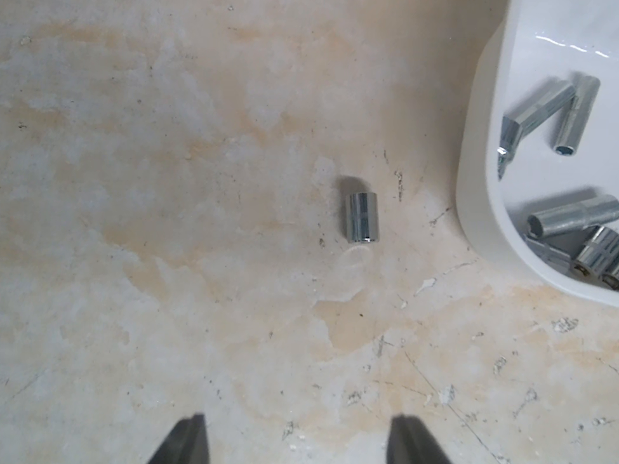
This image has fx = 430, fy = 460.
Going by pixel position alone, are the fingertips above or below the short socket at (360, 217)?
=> below
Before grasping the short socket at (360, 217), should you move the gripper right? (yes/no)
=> yes
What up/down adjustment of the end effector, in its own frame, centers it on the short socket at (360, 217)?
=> 2.5 centimeters down
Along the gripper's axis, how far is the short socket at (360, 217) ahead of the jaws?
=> 13.8 centimeters
